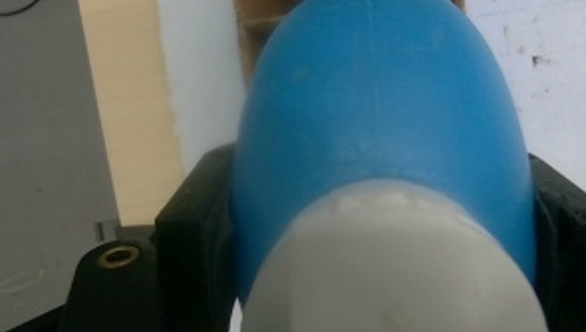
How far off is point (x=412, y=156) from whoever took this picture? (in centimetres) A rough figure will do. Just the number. 7
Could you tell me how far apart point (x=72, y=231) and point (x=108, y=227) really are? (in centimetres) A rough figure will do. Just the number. 78
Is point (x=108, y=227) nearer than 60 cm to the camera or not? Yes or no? yes
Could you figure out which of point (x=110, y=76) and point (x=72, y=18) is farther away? point (x=72, y=18)
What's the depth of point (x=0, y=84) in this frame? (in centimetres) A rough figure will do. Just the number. 111
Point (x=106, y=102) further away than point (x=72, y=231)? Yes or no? no
